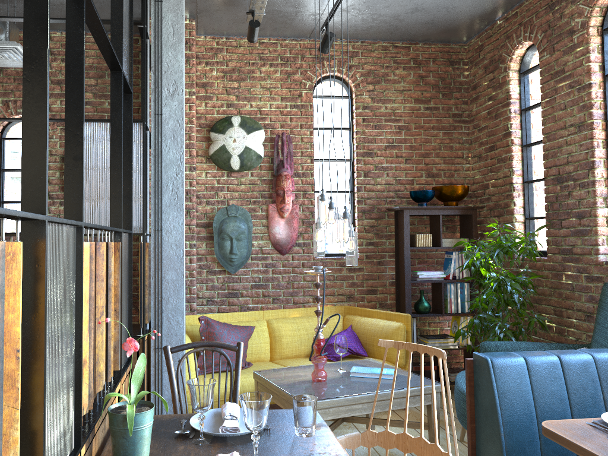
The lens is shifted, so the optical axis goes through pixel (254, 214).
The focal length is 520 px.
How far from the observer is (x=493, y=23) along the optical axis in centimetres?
471

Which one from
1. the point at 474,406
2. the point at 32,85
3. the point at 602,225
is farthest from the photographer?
the point at 602,225

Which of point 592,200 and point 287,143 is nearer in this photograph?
point 592,200

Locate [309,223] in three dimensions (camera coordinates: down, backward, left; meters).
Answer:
(0.09, -4.94, -0.52)

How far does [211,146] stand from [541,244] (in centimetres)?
283

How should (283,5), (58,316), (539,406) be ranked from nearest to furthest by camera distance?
1. (58,316)
2. (539,406)
3. (283,5)

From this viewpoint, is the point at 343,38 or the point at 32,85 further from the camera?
the point at 343,38

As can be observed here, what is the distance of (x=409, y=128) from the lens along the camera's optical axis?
5.09 meters

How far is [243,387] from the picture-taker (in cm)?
372

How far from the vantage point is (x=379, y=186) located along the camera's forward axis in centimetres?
503

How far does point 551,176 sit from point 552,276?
761mm

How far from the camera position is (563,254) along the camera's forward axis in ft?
12.6

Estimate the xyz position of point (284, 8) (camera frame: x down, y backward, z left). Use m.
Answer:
(-1.73, -4.38, -0.25)

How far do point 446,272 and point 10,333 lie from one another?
14.8 feet

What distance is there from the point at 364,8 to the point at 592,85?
1.83 m

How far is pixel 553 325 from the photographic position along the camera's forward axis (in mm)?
3951

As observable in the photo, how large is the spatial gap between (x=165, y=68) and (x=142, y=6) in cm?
43

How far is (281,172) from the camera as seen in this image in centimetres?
481

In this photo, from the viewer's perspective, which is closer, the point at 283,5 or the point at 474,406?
the point at 474,406

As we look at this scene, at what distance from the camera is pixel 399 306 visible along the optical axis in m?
4.87

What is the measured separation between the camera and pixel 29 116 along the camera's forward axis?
1.08 meters

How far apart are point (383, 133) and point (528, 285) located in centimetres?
195

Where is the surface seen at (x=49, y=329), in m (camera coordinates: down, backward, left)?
(0.26, -1.16, 0.45)
